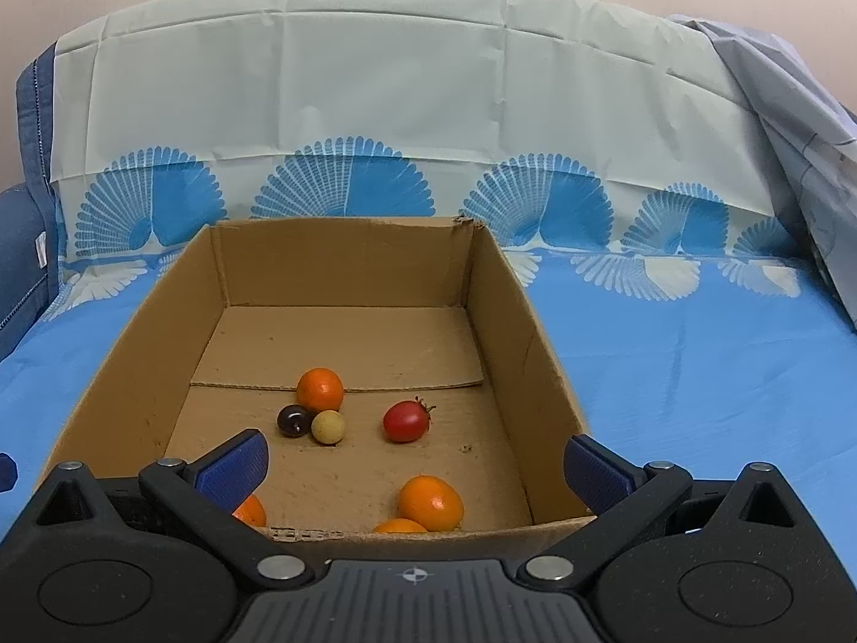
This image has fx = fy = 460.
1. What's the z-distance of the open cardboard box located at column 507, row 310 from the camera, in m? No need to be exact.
I'd estimate 0.36 meters.
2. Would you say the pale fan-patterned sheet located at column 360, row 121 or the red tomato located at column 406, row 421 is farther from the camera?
Looks like the pale fan-patterned sheet.
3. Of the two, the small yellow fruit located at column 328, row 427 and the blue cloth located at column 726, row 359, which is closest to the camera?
Closer: the small yellow fruit
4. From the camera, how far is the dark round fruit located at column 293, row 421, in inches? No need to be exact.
The depth is 13 inches.
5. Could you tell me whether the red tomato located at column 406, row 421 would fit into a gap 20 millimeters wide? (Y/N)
N
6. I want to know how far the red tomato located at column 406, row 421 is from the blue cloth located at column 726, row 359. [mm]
roughly 419 millimeters
